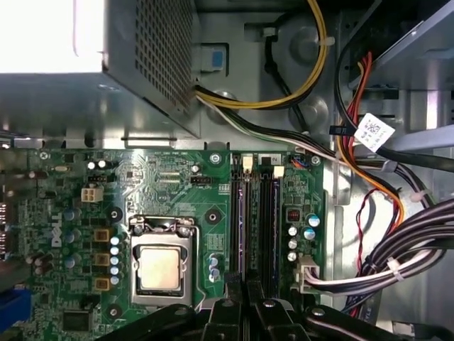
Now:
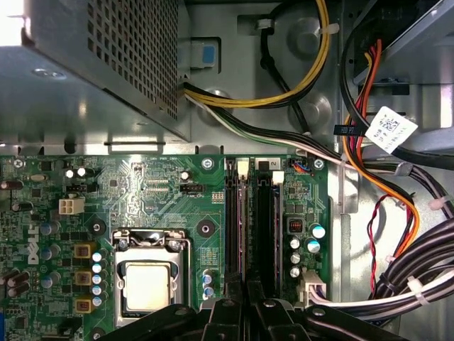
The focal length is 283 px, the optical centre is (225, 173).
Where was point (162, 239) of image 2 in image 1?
[173, 225]
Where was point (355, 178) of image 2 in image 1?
[348, 174]
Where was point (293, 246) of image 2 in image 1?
[291, 234]
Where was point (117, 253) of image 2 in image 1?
[132, 238]
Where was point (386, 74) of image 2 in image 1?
[377, 81]
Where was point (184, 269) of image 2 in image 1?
[193, 253]
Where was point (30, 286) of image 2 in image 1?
[53, 266]
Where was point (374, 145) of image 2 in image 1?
[363, 145]
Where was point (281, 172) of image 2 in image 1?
[282, 167]
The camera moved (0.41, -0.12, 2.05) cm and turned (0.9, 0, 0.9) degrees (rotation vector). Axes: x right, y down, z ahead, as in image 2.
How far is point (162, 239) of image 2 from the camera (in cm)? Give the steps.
Same point in image 1: (173, 225)
Lens distortion: small
Without the rotation = (173, 225) rotated by (-0.9, 0, -0.9) degrees = (174, 230)
Parallax in x = 174 - 162 = 12 px
Pixels from centre = 174 - 225 = -51 px
Depth = (focal length · move right - pixels from centre · move ahead) / parallax = (283 · 0.41 - (-51) · 2.05) / 12 = (116.03 - (-104.55)) / 12 = 220.58 / 12 = 18.4 cm
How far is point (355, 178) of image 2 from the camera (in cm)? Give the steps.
Same point in image 1: (348, 174)
Lens distortion: small
Without the rotation = (348, 174) rotated by (-0.9, 0, -0.9) degrees = (348, 177)
Parallax in x = 348 - 355 = -7 px, too small to triangulate
Depth ≈ 18.6 cm
